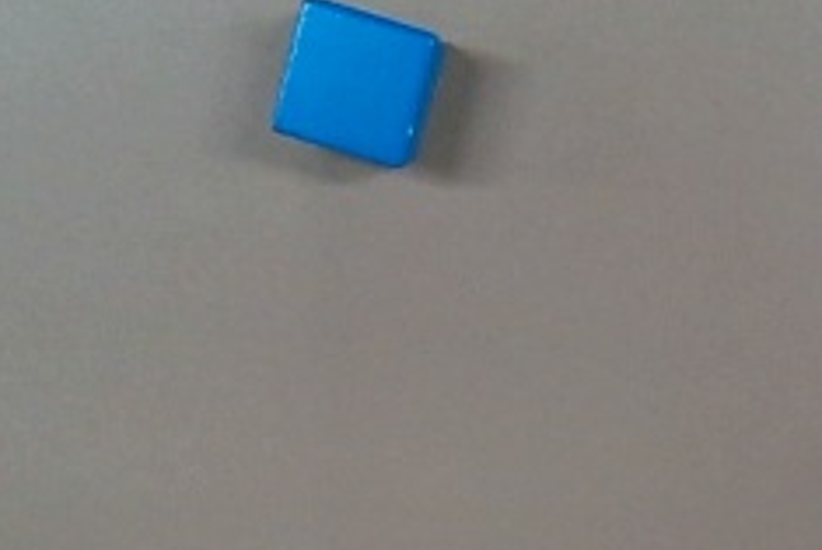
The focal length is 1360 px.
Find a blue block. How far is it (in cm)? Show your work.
Position in the image: (358, 68)
Endpoints: (287, 61), (427, 105)
Span in pixels = sqrt((427 - 287)^2 + (105 - 61)^2) = 147 px
Physical span ≈ 5.2 cm
Depth = focal length * physical span / span in pixels = 1360 * 5.2 / 147 = 48.1 cm
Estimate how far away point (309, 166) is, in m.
0.534
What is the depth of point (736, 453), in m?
0.556
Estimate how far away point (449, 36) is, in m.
0.523
